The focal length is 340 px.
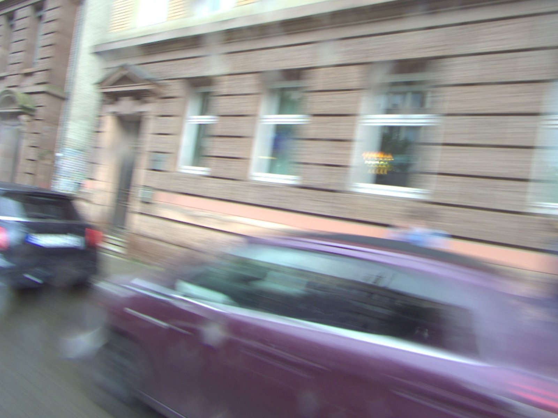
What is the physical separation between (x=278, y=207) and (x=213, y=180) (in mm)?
1635

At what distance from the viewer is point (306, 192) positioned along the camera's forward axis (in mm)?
5738

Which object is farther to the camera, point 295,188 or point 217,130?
point 217,130

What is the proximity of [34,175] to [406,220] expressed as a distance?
11.2 meters

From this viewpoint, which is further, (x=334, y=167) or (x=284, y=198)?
(x=284, y=198)

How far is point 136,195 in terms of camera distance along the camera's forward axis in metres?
7.87

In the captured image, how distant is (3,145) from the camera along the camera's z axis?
11.9 metres

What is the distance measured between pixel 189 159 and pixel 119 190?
2348 mm

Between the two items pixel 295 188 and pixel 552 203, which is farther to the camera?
pixel 295 188

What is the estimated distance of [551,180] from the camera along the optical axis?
437 centimetres

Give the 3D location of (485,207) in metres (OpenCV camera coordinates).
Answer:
(2.67, -0.02, 4.38)

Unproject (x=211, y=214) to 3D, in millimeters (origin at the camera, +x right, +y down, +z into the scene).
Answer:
(-1340, 108, 6821)

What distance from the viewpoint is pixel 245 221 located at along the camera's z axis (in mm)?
6347

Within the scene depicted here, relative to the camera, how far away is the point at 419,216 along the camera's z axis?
4444 millimetres

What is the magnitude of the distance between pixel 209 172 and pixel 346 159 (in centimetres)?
287

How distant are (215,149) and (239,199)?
45.8 inches

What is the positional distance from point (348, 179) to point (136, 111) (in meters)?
5.49

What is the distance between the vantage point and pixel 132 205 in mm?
7871

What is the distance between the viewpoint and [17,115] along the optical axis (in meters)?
11.3

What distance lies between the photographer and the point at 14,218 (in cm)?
425

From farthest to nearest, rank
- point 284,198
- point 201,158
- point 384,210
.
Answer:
point 201,158 > point 284,198 > point 384,210

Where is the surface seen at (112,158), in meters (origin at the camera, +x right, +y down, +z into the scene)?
(-4.22, -1.23, 8.85)

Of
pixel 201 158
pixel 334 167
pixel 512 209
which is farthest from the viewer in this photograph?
pixel 201 158
